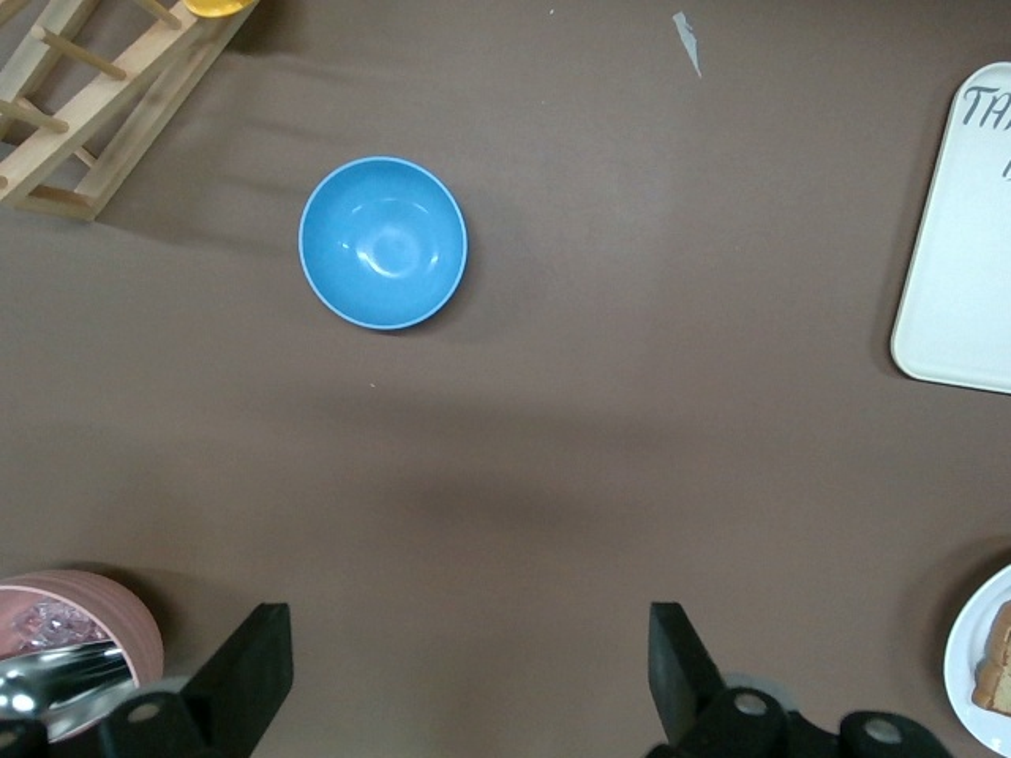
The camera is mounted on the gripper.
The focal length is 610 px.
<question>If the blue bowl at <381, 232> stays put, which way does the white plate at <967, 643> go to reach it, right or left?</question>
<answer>left</answer>
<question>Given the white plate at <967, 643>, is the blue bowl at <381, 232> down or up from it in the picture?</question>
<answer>up</answer>
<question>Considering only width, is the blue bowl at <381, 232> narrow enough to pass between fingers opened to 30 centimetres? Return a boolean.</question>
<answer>True</answer>
